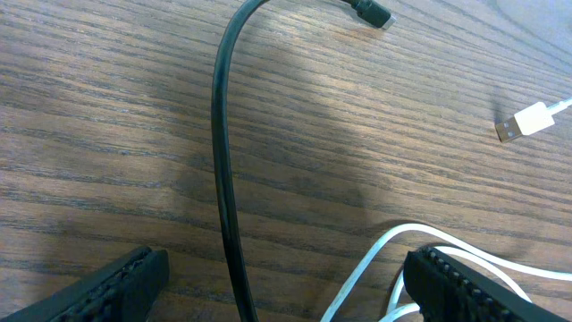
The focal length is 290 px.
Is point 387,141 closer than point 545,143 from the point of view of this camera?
Yes

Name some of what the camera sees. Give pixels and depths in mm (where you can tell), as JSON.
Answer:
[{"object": "black cable", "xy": [222, 170]}, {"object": "white plug", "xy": [527, 121], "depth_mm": 173}, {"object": "black plug", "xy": [371, 13]}, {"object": "white cable", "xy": [365, 263]}]

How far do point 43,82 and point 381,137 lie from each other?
151mm

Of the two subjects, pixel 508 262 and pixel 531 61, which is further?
pixel 531 61

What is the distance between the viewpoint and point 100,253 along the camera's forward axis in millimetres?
99

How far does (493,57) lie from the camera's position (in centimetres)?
21.0

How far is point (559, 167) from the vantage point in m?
0.191

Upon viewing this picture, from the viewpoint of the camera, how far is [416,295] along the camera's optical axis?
0.271 feet

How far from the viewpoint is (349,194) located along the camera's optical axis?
0.447ft

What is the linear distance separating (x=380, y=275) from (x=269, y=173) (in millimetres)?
66

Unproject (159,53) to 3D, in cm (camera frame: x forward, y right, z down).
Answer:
(13.0, -5.8, -4.9)

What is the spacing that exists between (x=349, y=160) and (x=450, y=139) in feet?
0.231

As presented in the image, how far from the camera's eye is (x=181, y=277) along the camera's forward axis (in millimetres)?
104

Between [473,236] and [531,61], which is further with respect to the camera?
[531,61]

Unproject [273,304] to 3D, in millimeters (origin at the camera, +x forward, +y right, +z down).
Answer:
(111, -6, 55)

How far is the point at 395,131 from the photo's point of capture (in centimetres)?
15.8

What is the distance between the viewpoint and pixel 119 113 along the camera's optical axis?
117 millimetres

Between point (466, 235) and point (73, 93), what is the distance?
0.193 metres
